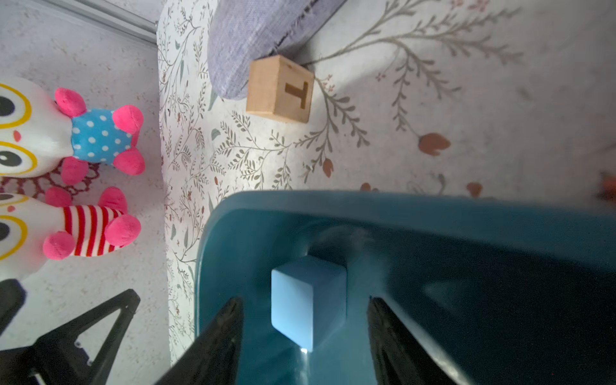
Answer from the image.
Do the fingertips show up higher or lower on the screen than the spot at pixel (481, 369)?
higher
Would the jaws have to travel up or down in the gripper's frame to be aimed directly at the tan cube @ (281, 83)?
up
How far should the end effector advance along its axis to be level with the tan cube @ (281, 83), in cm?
7.1 centimeters
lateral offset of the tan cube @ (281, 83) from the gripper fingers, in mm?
15 millimeters to the left
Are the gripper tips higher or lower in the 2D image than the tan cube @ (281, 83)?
lower
